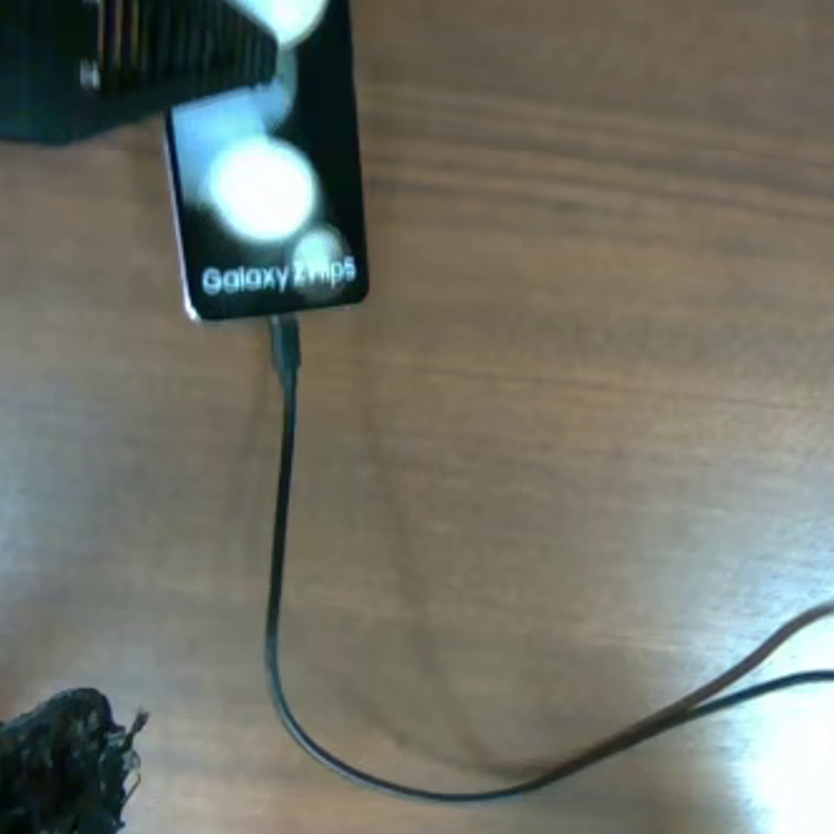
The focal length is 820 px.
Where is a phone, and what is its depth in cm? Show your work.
Position in the image: (262, 141)
Edge pixels: (169, 159), (357, 147)
Apparent size = sqrt((357 - 169)**2 + (159 - 147)**2) = 188 px
Real size ~ 6.7 cm
Distance from the camera = focal length * real size / apparent size = 820 * 6.7 / 188 = 29.2 cm
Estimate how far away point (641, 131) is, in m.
0.31
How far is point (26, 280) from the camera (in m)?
0.33
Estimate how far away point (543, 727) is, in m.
0.35
